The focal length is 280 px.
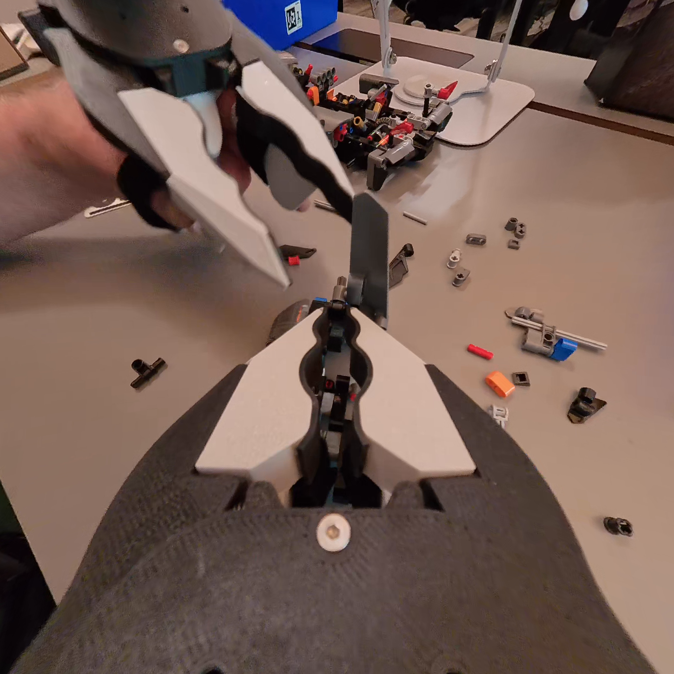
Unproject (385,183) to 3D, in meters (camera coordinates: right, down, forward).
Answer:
(0.049, -0.155, 0.285)

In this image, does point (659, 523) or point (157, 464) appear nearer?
point (157, 464)

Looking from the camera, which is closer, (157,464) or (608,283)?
(157,464)

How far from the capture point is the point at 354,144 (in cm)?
28.1

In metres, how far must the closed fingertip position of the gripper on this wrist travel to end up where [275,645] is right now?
0.128

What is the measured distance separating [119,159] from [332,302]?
0.141 meters

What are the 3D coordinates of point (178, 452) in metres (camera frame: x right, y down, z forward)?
(-0.037, 0.027, 0.066)

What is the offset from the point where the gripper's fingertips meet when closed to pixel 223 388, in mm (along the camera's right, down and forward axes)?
(-35, 30, -68)

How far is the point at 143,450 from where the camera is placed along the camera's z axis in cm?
16.8

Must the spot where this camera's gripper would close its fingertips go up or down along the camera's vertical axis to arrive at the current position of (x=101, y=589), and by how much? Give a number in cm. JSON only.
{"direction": "down", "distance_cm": 5.6}

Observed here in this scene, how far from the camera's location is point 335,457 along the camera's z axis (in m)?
0.137

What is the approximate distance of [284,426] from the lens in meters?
0.073

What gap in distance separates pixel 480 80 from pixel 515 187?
0.724ft

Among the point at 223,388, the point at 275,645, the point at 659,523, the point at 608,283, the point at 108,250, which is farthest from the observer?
the point at 108,250

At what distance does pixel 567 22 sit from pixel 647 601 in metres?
1.419

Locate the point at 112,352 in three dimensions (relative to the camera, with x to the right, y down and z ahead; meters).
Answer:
(-0.161, 0.011, 0.203)

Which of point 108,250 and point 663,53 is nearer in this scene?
point 108,250

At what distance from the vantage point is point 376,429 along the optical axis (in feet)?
0.238

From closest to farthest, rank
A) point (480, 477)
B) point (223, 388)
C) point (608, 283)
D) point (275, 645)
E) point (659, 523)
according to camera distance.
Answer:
point (275, 645), point (480, 477), point (223, 388), point (659, 523), point (608, 283)

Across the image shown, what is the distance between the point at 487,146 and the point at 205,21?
288mm

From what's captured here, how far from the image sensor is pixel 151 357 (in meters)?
0.199

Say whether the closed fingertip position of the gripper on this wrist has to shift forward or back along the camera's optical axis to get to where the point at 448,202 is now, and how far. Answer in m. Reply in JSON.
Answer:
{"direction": "forward", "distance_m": 0.112}

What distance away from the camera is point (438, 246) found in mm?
238

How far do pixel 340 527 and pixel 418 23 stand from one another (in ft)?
9.898

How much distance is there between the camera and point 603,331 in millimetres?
191

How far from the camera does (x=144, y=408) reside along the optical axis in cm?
18.1

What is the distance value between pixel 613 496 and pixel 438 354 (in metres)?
0.111
